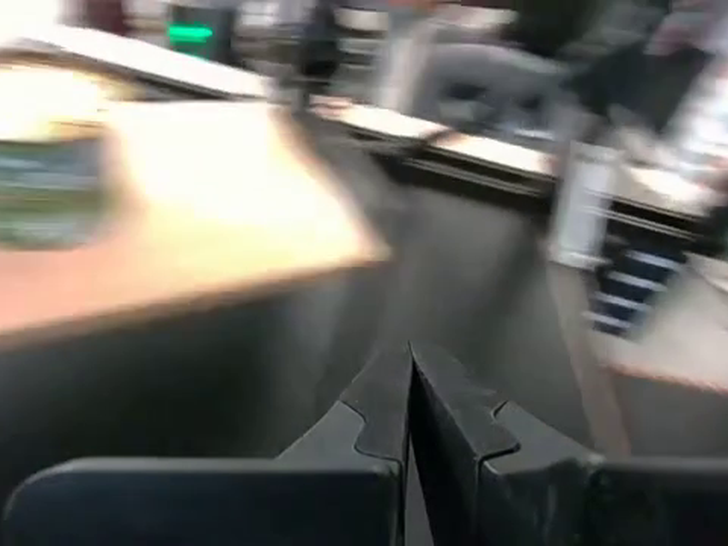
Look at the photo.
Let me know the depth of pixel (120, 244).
0.263 metres.
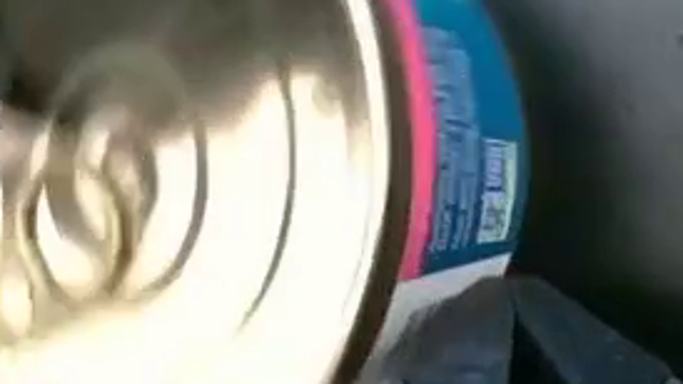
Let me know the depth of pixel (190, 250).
0.107 metres.
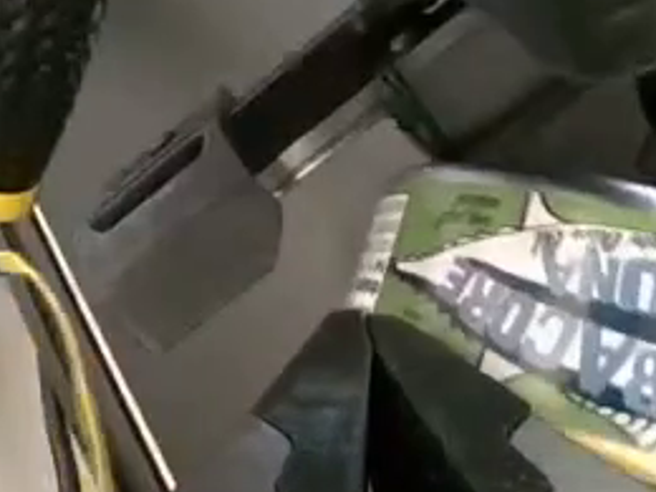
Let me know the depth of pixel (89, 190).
0.267 metres.
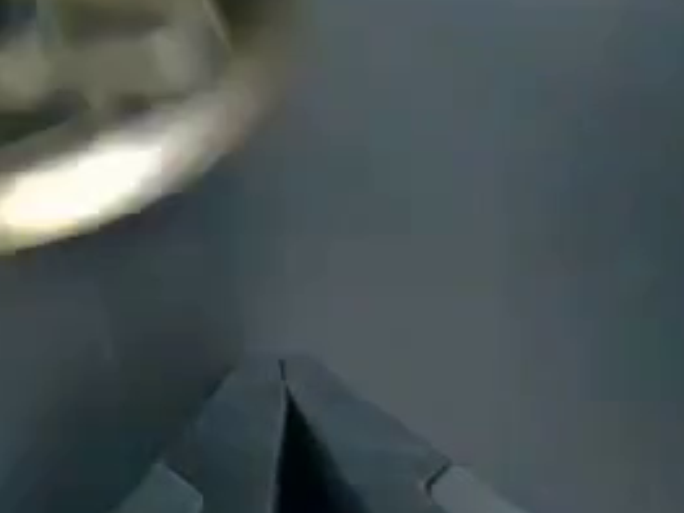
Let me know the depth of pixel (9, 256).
0.108 metres.
